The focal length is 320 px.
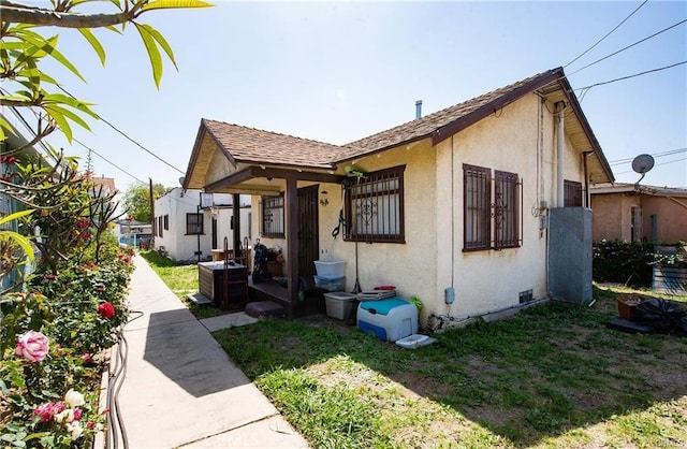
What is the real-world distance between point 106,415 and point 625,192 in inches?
666

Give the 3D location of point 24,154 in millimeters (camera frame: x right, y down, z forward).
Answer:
(-6104, -1344, 6168)

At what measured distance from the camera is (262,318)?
22.3 ft

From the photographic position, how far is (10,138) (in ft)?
17.7

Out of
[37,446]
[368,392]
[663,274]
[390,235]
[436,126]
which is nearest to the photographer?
[37,446]

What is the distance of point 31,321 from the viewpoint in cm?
276

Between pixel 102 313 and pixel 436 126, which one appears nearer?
pixel 102 313

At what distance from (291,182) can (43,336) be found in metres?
4.81

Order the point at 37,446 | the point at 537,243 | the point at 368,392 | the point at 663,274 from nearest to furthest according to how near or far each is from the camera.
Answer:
1. the point at 37,446
2. the point at 368,392
3. the point at 537,243
4. the point at 663,274

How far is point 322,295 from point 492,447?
4.96 meters

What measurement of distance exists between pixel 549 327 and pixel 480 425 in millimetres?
4056

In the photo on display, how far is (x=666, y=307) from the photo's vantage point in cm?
590

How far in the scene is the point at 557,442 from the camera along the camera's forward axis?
2930 millimetres

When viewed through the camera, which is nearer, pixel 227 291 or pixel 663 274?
pixel 227 291

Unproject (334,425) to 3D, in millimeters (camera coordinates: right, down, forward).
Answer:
(-89, 1955, 3135)

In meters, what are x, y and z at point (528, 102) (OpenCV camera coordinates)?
(4.36, -2.87, 7.60)

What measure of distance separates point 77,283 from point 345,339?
13.5 feet

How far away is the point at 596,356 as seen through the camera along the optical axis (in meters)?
4.84

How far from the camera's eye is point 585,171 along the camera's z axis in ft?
31.7

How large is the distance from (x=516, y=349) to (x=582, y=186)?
6.88 meters

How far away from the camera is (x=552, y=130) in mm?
8258

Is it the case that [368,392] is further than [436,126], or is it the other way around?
[436,126]

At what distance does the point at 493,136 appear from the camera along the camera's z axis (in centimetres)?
681
